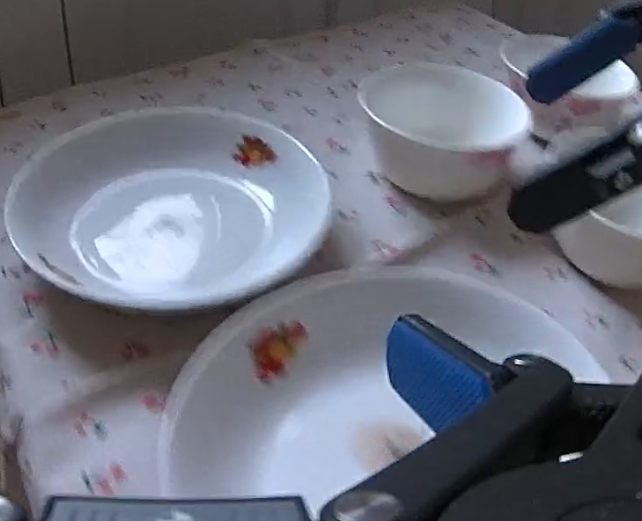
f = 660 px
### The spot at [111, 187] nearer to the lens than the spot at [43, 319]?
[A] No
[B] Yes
A

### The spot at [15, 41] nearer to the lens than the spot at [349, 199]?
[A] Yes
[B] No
B

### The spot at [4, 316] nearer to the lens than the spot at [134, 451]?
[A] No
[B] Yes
A

